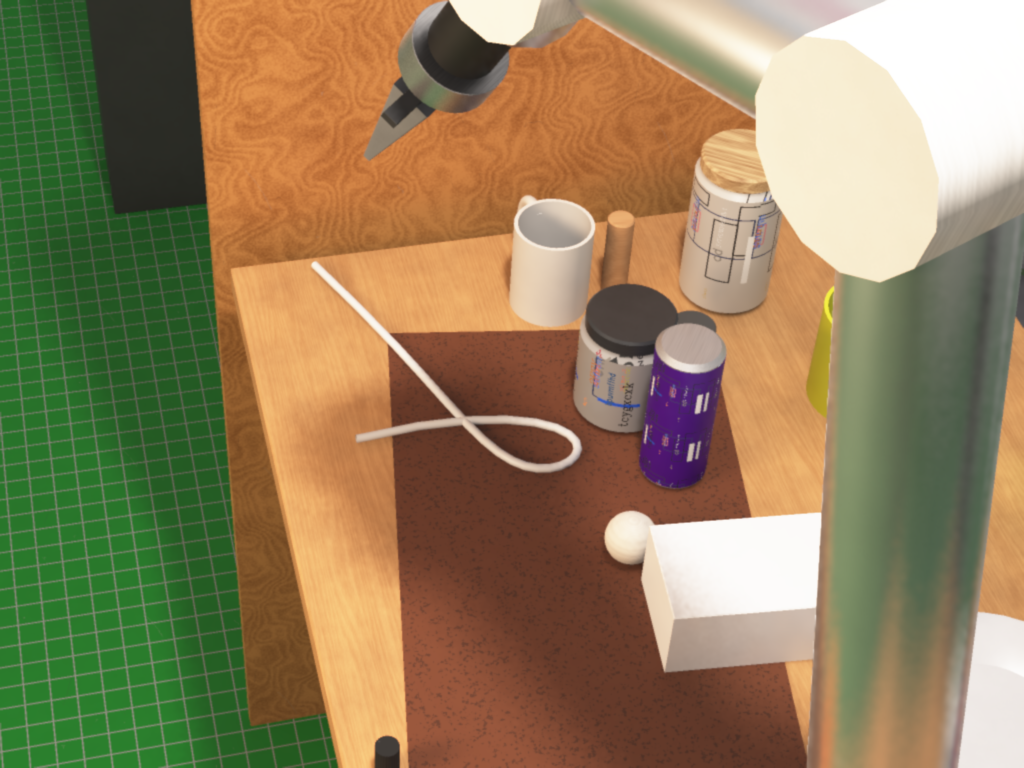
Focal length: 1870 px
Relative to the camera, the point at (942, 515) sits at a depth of 0.84 m.
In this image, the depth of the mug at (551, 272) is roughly 1.55 m.
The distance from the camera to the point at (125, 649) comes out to 2.24 m.
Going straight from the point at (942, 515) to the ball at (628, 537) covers 0.55 m.
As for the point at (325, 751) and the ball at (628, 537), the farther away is the point at (325, 751).
